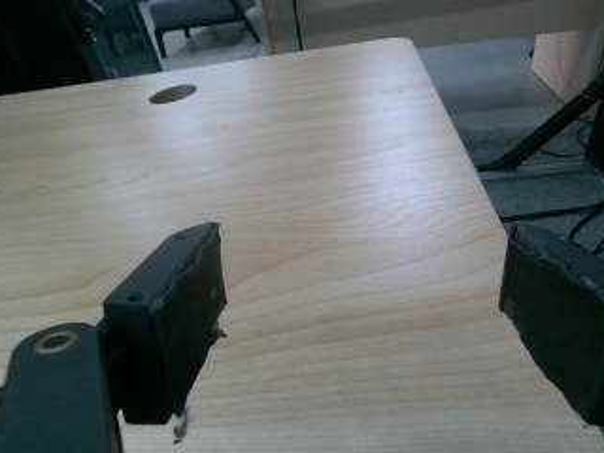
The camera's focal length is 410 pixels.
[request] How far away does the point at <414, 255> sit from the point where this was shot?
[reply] 7.3 in
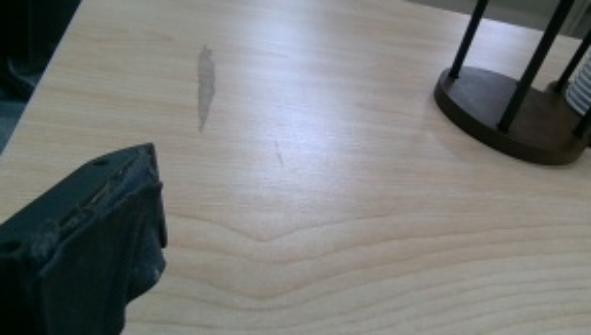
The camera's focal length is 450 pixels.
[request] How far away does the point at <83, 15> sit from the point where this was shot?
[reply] 10.8 in
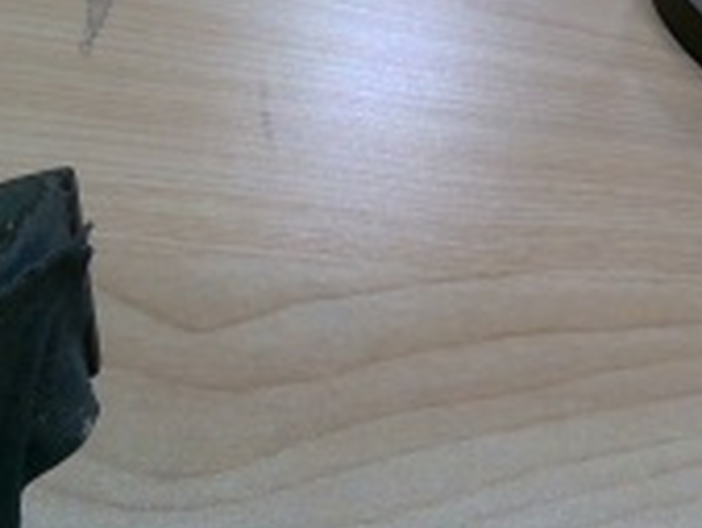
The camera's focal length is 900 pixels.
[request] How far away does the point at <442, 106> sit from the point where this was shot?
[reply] 7.8 in
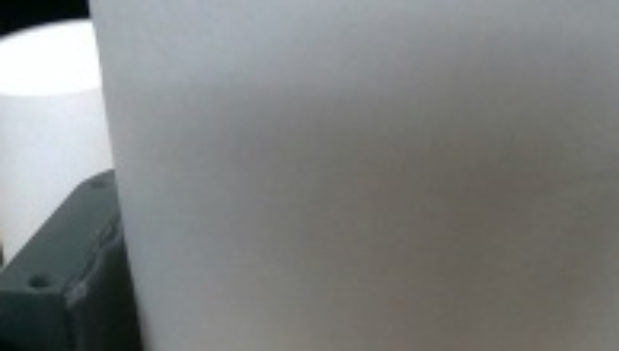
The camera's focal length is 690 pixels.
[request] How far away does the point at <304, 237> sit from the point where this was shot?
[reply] 2.2 in
